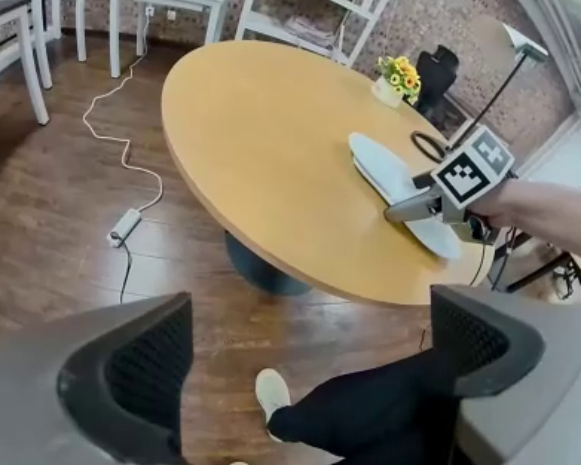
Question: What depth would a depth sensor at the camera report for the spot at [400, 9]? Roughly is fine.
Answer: About 5 feet.

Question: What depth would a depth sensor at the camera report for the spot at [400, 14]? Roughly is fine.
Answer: About 5 feet.

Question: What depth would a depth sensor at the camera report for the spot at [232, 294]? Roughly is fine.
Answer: About 3 feet.

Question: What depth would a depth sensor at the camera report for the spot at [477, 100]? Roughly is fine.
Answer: About 8 feet.

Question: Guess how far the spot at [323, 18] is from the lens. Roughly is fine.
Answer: About 5 feet.

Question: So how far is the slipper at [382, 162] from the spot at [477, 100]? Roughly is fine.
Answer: About 12 feet.

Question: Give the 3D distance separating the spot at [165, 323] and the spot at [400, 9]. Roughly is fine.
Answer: About 10 feet.

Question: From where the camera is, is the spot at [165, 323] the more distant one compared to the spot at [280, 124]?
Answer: Nope.

